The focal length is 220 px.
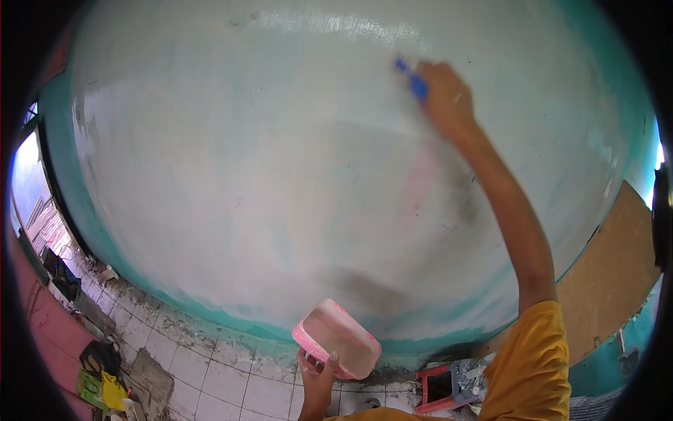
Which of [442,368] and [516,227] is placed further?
[442,368]

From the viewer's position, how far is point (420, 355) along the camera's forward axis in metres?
1.28

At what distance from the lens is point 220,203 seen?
0.54m

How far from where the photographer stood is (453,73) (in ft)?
0.73

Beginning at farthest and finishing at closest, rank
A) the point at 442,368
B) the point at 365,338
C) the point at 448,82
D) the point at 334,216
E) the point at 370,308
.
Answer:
the point at 442,368 > the point at 370,308 > the point at 334,216 > the point at 365,338 > the point at 448,82

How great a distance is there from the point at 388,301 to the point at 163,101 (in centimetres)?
104.9

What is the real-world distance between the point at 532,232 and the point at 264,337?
1.53 metres

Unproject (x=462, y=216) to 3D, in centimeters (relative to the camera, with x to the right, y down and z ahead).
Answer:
(32.4, -0.2, 51.0)

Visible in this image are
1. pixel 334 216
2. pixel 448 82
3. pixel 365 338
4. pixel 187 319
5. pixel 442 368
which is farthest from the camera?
pixel 187 319

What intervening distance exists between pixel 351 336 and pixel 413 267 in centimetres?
31.2

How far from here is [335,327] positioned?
459 millimetres

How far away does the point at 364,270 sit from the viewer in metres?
0.68

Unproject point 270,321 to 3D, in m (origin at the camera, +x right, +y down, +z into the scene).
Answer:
(-0.377, 0.557, 1.022)

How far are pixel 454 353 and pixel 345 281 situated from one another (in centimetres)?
124.4

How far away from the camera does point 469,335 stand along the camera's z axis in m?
1.07

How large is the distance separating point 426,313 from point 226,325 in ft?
4.19

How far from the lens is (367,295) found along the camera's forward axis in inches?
30.76

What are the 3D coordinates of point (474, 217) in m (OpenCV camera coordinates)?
(0.363, -0.001, 0.503)

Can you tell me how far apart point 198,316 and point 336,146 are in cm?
157.4

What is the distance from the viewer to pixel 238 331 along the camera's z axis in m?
1.25

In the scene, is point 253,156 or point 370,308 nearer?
point 253,156

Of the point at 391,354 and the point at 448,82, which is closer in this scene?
the point at 448,82

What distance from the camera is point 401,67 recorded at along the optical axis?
0.867 ft
